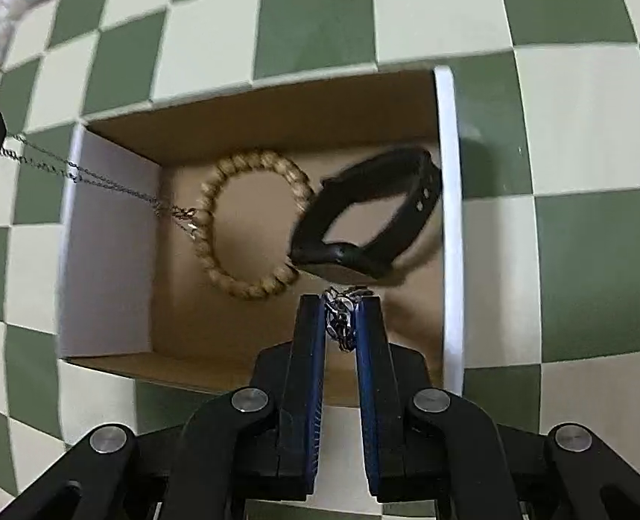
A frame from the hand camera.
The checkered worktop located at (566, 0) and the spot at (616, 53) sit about 4 centimetres from each other.
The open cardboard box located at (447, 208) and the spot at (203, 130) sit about 13 centimetres from each other.
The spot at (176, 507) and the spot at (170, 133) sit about 20 centimetres from each other.
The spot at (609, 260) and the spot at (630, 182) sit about 4 centimetres from each other.
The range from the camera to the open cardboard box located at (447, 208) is 15 centimetres.
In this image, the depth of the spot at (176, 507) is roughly 5 centimetres.
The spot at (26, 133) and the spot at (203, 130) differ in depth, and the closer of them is the spot at (203, 130).
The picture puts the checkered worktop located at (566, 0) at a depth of 20 centimetres.
